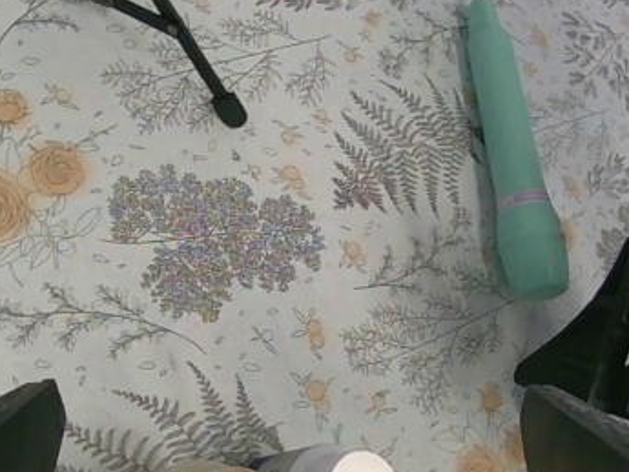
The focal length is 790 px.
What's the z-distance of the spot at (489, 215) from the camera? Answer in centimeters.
56.1 centimeters.

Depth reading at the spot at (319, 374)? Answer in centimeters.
44.4 centimeters.

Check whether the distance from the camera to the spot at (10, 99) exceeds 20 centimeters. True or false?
True.

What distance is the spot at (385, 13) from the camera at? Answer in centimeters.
57.4 centimeters.

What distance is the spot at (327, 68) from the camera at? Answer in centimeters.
52.8 centimeters.

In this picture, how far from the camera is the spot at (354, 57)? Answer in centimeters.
54.3 centimeters.

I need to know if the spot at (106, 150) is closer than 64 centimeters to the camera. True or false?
True.

